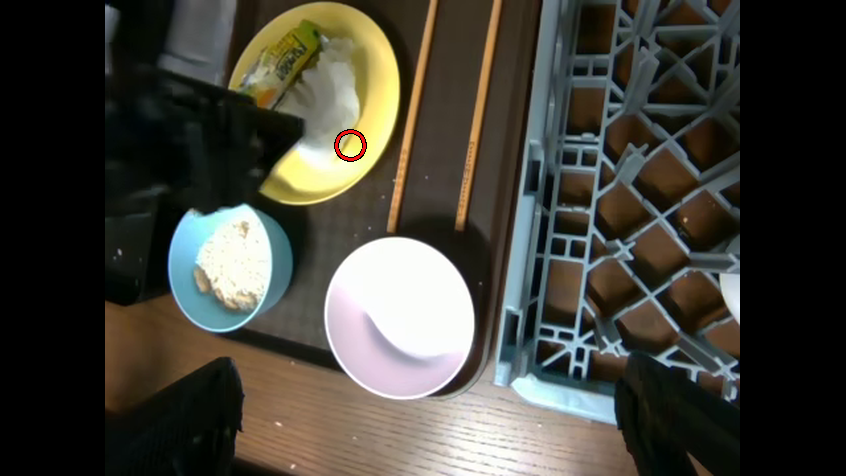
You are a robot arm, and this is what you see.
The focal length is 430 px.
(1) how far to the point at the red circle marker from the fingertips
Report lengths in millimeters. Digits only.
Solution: 323
